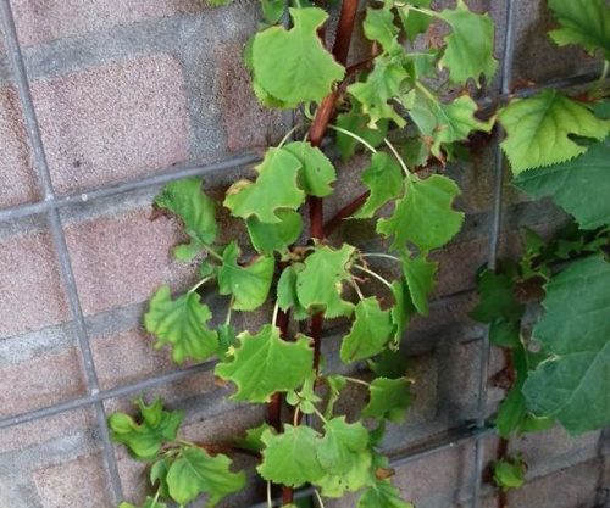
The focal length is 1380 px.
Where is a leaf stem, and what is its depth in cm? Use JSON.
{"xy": [354, 137], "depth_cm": 86.2}
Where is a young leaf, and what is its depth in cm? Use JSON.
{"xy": [266, 364], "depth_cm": 87.0}
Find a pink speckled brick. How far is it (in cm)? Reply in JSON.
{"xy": [112, 122], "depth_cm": 84.7}
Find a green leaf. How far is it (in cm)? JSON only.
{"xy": [295, 60], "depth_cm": 78.0}
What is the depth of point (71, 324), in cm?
89.8
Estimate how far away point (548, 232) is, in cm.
102.4
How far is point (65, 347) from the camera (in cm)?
90.4
